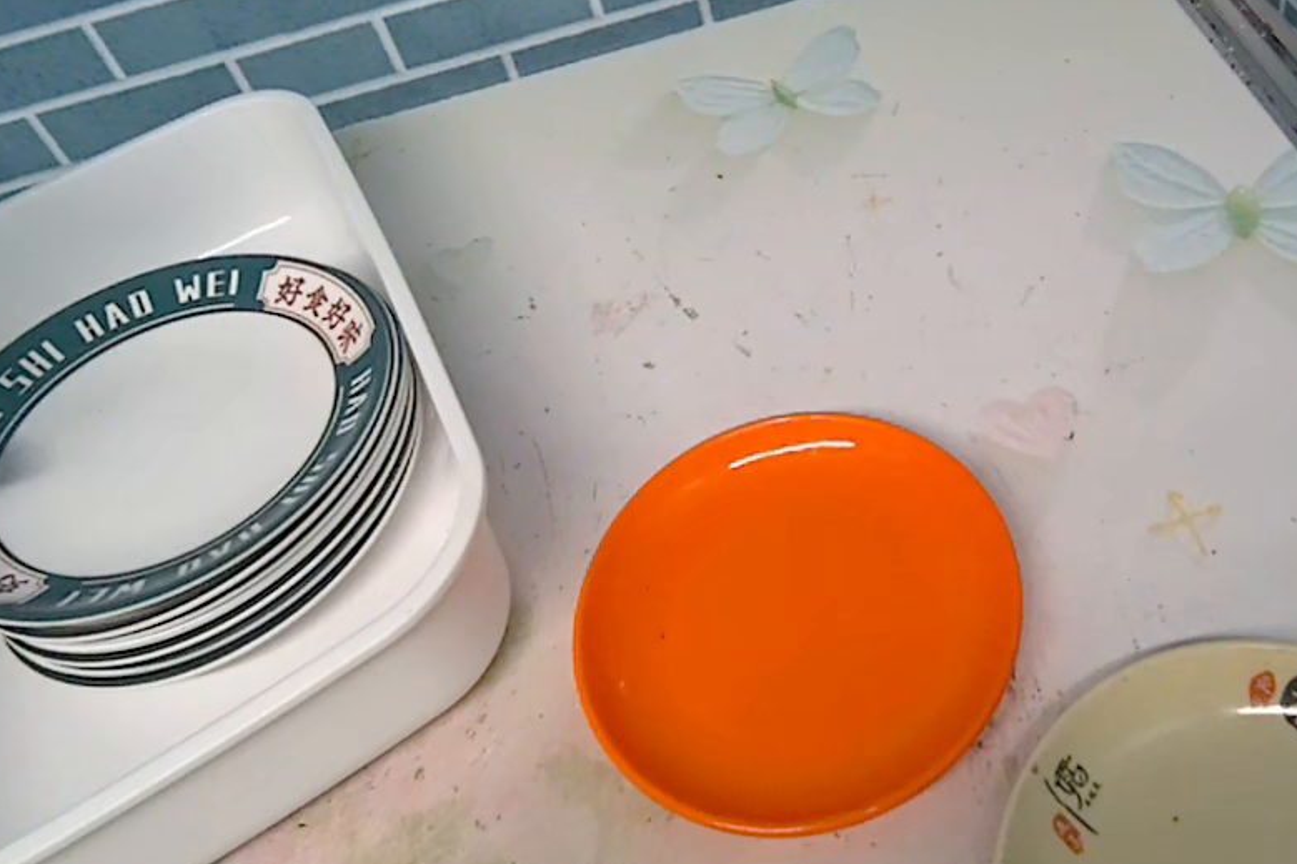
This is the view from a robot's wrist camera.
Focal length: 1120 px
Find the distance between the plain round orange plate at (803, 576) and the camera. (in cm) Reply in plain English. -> Measured from the camera, the plain round orange plate at (803, 576) is 40.0cm away.
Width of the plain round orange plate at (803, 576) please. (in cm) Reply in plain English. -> The plain round orange plate at (803, 576) has a width of 15.0cm.
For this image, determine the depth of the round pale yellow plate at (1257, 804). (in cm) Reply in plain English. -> In this image, the depth of the round pale yellow plate at (1257, 804) is roughly 32.4cm.
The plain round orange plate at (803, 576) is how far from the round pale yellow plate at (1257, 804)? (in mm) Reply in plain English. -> As the crow flies, the round pale yellow plate at (1257, 804) to the plain round orange plate at (803, 576) is 155mm.
